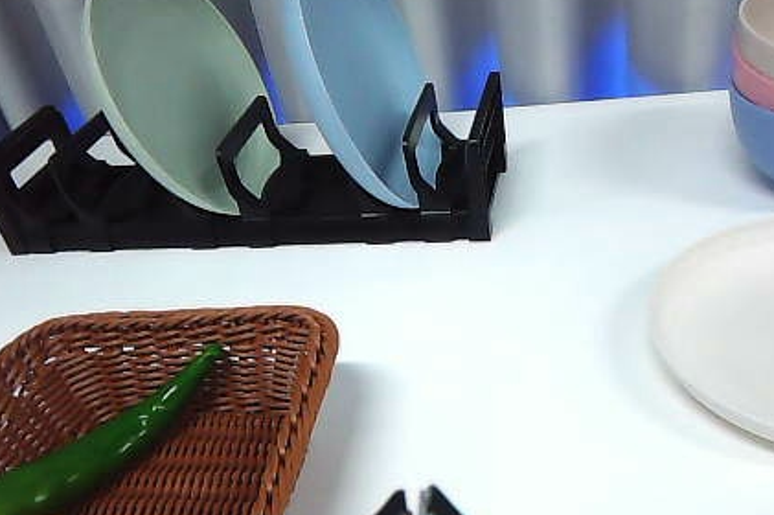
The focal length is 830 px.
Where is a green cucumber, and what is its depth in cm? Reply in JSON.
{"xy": [72, 462], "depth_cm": 42.0}
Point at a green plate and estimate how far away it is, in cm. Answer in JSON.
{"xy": [164, 80], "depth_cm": 63.8}
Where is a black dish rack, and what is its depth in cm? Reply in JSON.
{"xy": [256, 230], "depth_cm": 64.6}
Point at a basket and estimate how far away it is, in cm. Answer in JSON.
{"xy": [309, 355], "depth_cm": 42.2}
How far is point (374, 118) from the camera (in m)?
0.628
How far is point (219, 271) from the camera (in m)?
0.631
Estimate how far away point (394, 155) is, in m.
0.632
